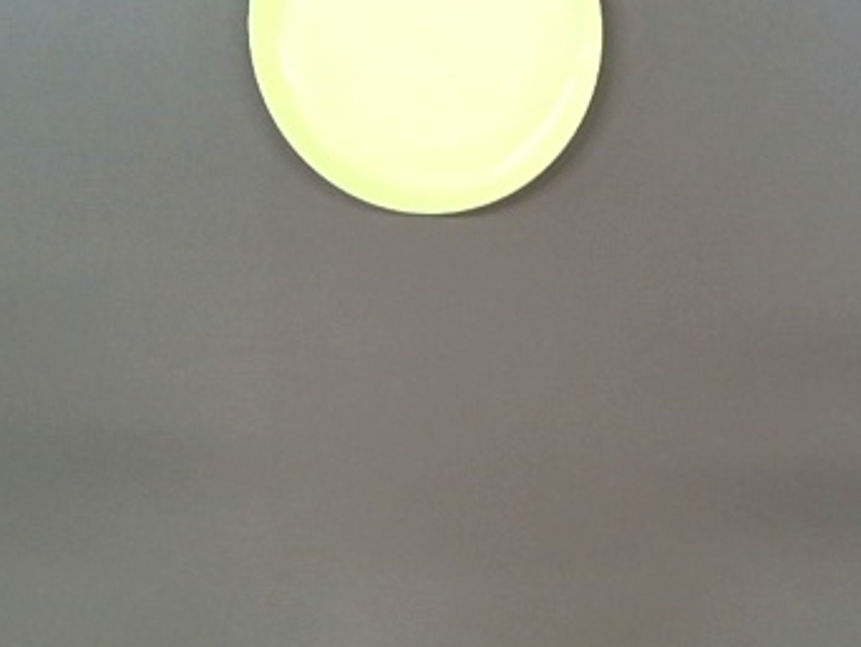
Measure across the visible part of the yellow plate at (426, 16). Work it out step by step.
Actual span: about 18.5 cm
Edge pixels: (250, 28), (600, 28)
Span in the image = 600 - 250 = 350 px
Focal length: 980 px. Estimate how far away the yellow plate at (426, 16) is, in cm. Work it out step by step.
Distance = focal length * actual span / span in the image = 980 * 18.5 / 350 = 51.8 cm
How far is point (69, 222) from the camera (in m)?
0.555
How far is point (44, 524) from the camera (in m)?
0.608
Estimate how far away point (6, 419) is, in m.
0.588
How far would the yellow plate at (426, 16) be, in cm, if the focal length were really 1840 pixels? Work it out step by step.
Distance = focal length * actual span / span in the image = 1840 * 18.5 / 350 = 97.3 cm
